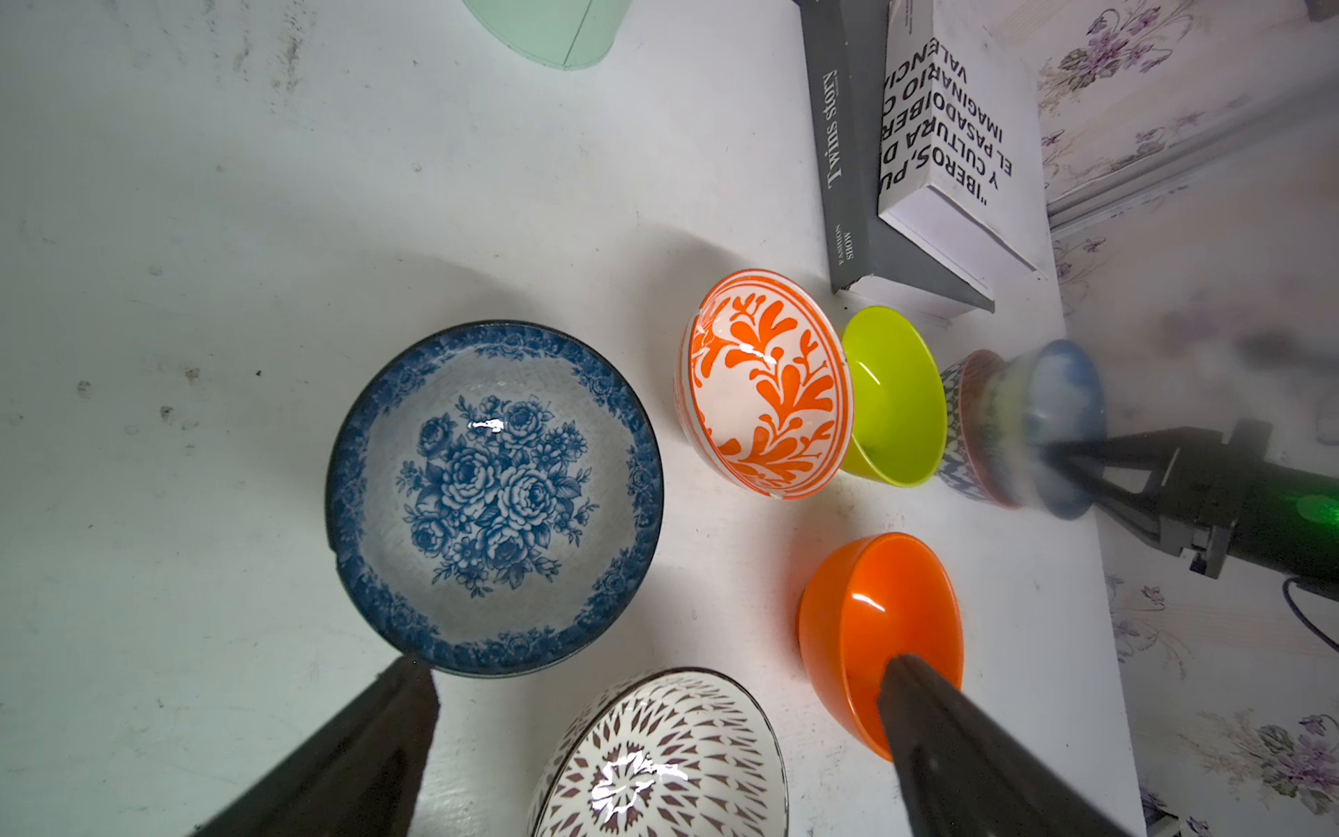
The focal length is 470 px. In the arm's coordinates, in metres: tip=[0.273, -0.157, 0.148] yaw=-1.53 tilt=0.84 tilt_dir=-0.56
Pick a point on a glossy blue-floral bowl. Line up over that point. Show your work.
Glossy blue-floral bowl: pixel (495, 480)
Where the gripper would land: (508, 594)
Error right in the picture ≈ -0.004 m
Error up in the picture ≈ 0.044 m
Picture right, in the arm's axes = (cos(yaw), sin(yaw)) = (cos(-1.53), sin(-1.53)) = (0.041, -0.999)
Picture up, in the arm's axes = (-sin(yaw), cos(yaw)) = (0.999, 0.041)
Move = error right × picture right + error up × picture up = -0.004 × (0.041, -0.999) + 0.044 × (0.999, 0.041) = (0.044, 0.006) m
Target = tip + move = (0.273, -0.157) + (0.044, 0.006) = (0.317, -0.151) m
Length of the move = √(0.044² + 0.006²) = 0.044 m
Lined up before moving (within 0.02 m)? 0.044 ≥ 0.02, so no
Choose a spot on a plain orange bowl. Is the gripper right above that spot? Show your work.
Plain orange bowl: pixel (881, 602)
Where the gripper would land: (508, 594)
Error right in the picture ≈ 0.238 m
Error up in the picture ≈ -0.023 m
Picture right, in the arm's axes = (cos(yaw), sin(yaw)) = (cos(-1.53), sin(-1.53)) = (0.041, -0.999)
Picture up, in the arm's axes = (-sin(yaw), cos(yaw)) = (0.999, 0.041)
Move = error right × picture right + error up × picture up = 0.238 × (0.041, -0.999) + (-0.023) × (0.999, 0.041) = (-0.013, -0.239) m
Target = tip + move = (0.273, -0.157) + (-0.013, -0.239) = (0.260, -0.396) m
Length of the move = √((-0.013)² + (-0.239)²) = 0.239 m
Lined up (within 0.02 m)? 0.239 ≥ 0.02, so no
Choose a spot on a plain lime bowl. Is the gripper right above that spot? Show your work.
Plain lime bowl: pixel (899, 434)
Where the gripper would land: (508, 594)
Error right in the picture ≈ 0.273 m
Error up in the picture ≈ 0.083 m
Picture right, in the arm's axes = (cos(yaw), sin(yaw)) = (cos(-1.53), sin(-1.53)) = (0.041, -0.999)
Picture up, in the arm's axes = (-sin(yaw), cos(yaw)) = (0.999, 0.041)
Move = error right × picture right + error up × picture up = 0.273 × (0.041, -0.999) + 0.083 × (0.999, 0.041) = (0.094, -0.269) m
Target = tip + move = (0.273, -0.157) + (0.094, -0.269) = (0.367, -0.426) m
Length of the move = √(0.094² + (-0.269)²) = 0.285 m
Lined up (within 0.02 m)? 0.285 ≥ 0.02, so no
